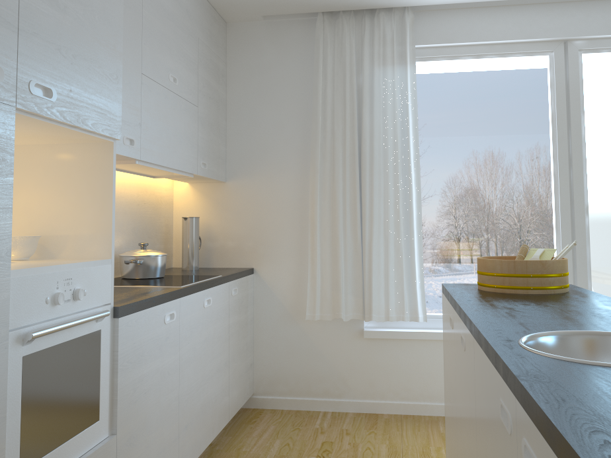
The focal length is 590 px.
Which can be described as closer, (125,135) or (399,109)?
(125,135)

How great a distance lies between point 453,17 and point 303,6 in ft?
3.35

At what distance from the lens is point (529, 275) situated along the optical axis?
2.42 m

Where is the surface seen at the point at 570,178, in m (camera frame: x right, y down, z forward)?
(1.76, -0.33, 3.88)

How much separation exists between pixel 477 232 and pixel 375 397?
4.25ft

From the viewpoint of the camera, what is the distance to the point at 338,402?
13.1 feet

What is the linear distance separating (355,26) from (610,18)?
1659 mm

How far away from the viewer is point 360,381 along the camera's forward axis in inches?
157

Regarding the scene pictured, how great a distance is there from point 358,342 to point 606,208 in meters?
1.84

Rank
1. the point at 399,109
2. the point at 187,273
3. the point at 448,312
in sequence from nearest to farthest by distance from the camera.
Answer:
the point at 448,312 → the point at 187,273 → the point at 399,109

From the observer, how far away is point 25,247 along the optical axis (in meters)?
2.01

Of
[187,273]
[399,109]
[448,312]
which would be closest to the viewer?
[448,312]

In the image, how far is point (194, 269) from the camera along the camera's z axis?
394 cm

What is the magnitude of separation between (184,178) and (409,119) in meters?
1.53

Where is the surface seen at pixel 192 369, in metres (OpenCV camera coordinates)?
(-0.55, 0.67, 2.88)

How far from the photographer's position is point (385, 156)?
3.86m

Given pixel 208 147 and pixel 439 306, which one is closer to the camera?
pixel 208 147

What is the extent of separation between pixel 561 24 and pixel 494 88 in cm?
58

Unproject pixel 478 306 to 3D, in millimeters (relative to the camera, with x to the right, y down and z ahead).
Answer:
(602, 268, 2063)

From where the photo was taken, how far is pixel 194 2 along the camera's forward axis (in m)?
3.46

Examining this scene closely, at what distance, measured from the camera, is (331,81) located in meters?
3.96

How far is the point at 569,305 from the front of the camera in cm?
206

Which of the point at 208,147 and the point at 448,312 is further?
the point at 208,147
